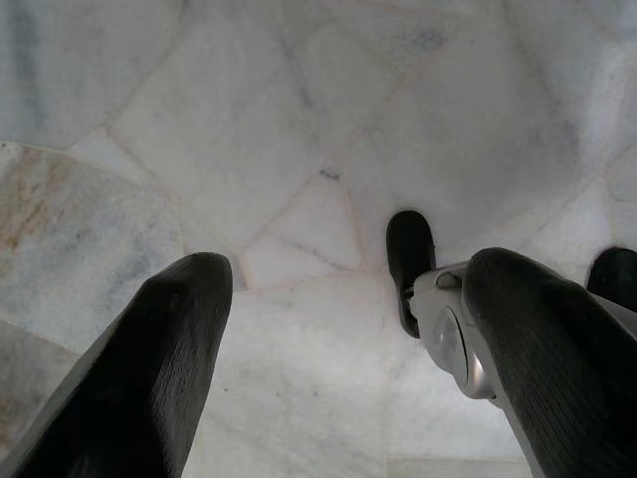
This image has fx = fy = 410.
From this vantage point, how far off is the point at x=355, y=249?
659 millimetres
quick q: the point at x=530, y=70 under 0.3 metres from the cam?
Nope
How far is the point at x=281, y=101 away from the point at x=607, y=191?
531 millimetres
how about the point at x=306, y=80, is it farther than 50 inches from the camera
Nope
